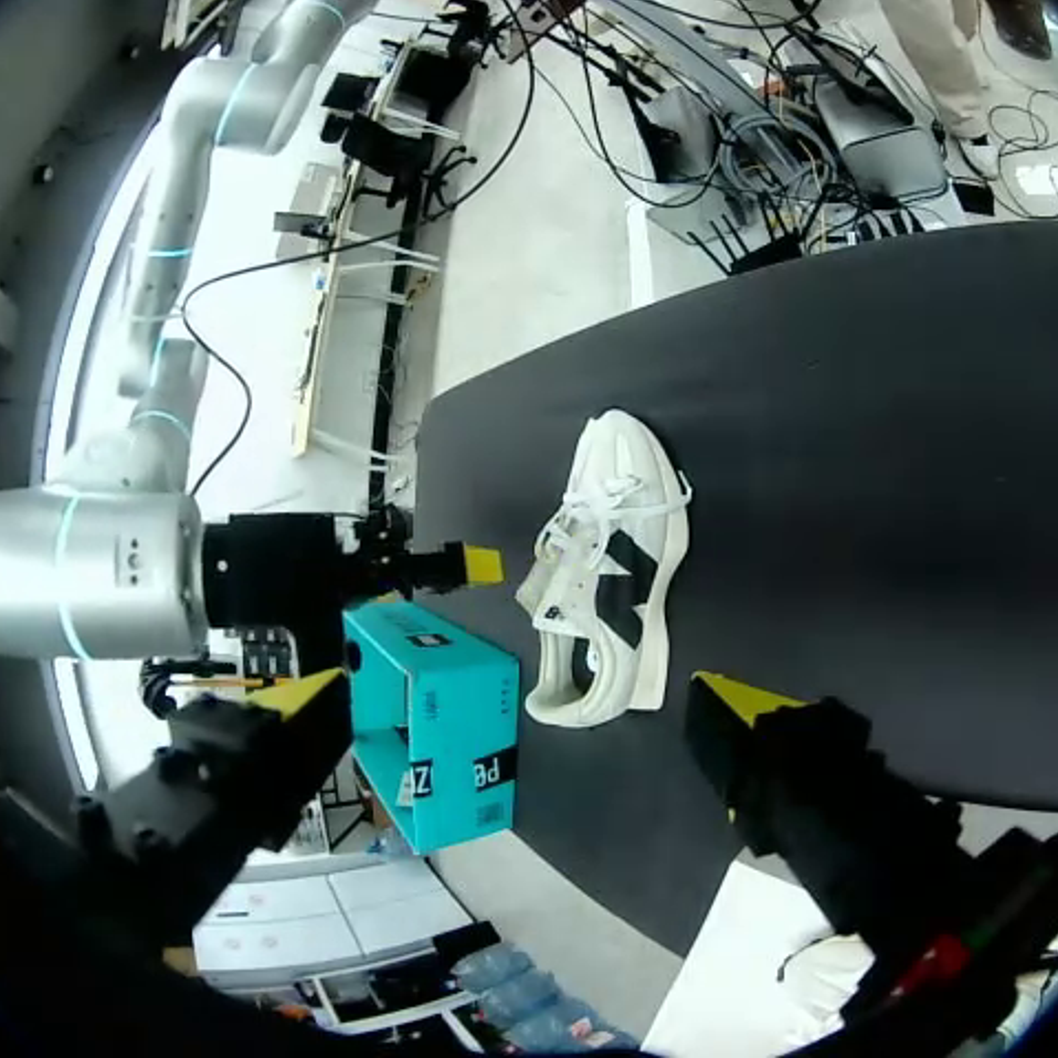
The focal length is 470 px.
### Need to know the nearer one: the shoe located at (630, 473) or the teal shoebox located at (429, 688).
The closer one is the shoe.

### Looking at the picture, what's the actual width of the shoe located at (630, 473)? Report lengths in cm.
I'd estimate 11.7 centimetres.

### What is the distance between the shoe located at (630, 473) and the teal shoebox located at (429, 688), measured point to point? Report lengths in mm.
Roughly 338 millimetres.

